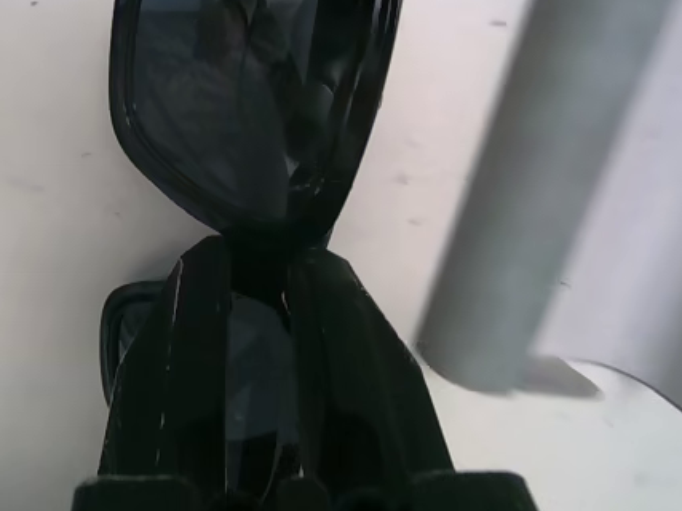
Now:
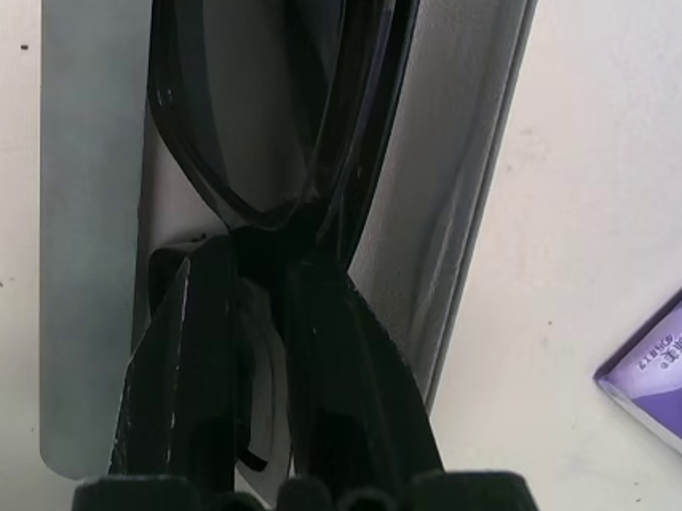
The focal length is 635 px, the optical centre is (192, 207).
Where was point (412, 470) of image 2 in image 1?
on the gripper
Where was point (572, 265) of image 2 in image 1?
out of view
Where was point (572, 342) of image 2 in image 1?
out of view
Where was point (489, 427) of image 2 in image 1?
out of view
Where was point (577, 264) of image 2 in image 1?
out of view
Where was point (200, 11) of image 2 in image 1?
moved
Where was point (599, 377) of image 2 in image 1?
out of view
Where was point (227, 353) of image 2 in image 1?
on the gripper
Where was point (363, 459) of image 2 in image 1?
on the gripper
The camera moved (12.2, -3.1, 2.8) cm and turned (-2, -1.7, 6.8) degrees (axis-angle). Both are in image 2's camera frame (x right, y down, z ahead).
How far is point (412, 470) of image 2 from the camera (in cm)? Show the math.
Same point in image 1: it moves with the camera, so can't triangulate
Estimated depth ≈ 6.8 cm
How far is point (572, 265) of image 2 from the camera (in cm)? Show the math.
Same point in image 1: out of view, so can't triangulate
Estimated depth ≈ 18.9 cm
